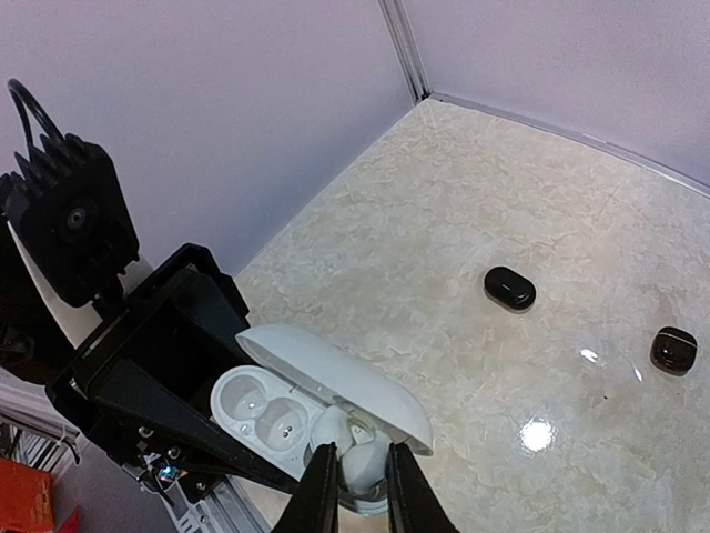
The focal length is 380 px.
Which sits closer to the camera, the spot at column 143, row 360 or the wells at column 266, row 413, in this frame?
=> The wells at column 266, row 413
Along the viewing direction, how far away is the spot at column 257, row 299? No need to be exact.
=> 57 centimetres
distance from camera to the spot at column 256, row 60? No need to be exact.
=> 52 centimetres
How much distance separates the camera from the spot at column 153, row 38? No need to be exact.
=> 40 centimetres
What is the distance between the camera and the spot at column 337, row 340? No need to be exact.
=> 48 centimetres
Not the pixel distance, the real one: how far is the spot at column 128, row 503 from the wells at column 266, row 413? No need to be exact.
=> 57 centimetres
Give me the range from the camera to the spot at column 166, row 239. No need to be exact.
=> 56 centimetres
